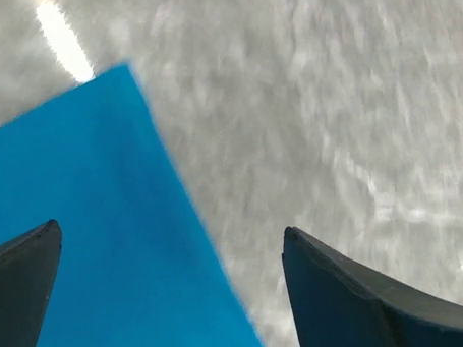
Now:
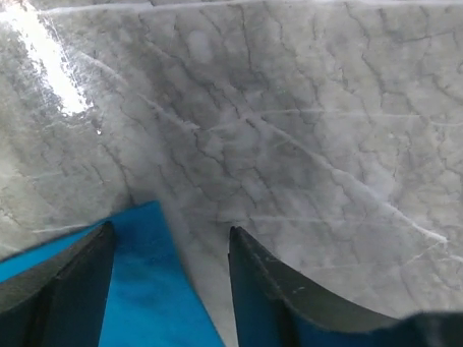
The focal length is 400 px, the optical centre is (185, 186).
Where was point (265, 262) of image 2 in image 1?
on the gripper
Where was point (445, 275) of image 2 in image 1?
[277, 101]
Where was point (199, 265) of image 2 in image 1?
[154, 103]
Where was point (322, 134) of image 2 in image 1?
[206, 21]
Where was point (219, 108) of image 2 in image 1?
[157, 7]
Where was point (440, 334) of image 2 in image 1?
on the gripper
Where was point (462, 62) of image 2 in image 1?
out of view
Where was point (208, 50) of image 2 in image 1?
out of view
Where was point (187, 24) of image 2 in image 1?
out of view
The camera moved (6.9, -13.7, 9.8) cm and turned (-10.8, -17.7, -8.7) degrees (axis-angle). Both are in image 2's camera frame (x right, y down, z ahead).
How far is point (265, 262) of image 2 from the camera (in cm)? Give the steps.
Same point in image 1: it moves with the camera, so can't triangulate
Depth by eye ~ 10.5 cm
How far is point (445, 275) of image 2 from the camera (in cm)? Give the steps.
Same point in image 1: (277, 101)
Lens distortion: small
Corrected for the turn = (277, 101) rotated by (10.8, 17.7, 8.7) degrees = (455, 28)
Shift in y = 28 - 275 = -247 px
Pixels from centre = 28 - 186 = -158 px
Depth = (focal length * move down - pixels from centre * move ahead) / shift = (400 * (-13.7) - (-158) * 9.8) / (-247) = (-5480 - (-1548.4)) / (-247) = -3931.6 / (-247) = 15.9 cm
